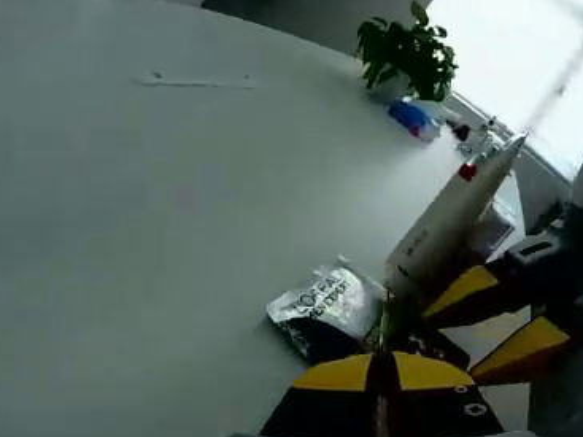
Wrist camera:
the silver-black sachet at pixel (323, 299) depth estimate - 25.1 cm
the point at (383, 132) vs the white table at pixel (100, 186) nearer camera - the white table at pixel (100, 186)
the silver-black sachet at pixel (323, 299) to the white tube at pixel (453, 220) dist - 11.7 cm
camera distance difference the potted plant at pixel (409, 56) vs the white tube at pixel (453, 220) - 68.7 cm
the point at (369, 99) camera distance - 96.6 cm
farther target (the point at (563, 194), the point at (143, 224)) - the point at (563, 194)
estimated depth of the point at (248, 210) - 30.2 cm
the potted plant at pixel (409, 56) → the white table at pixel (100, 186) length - 98.2 cm
